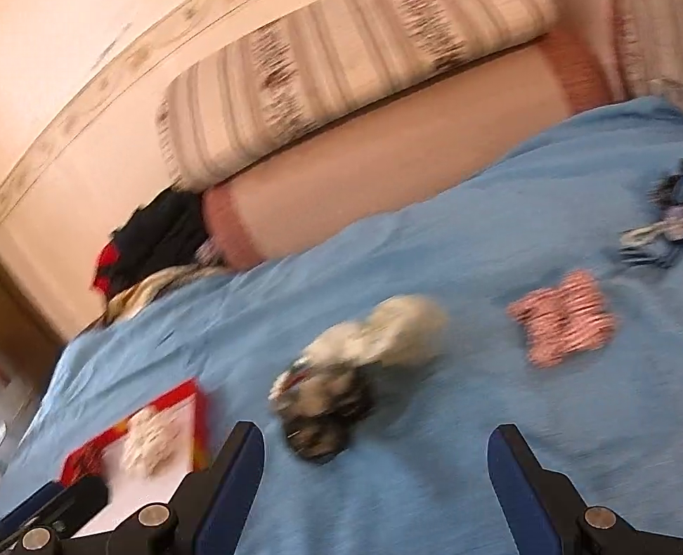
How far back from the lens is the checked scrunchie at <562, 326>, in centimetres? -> 30.3 cm
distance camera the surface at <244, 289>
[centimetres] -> 73.9 cm
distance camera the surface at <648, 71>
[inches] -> 20.0 in
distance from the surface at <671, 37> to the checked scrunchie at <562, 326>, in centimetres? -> 51.7 cm
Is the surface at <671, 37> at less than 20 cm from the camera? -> no
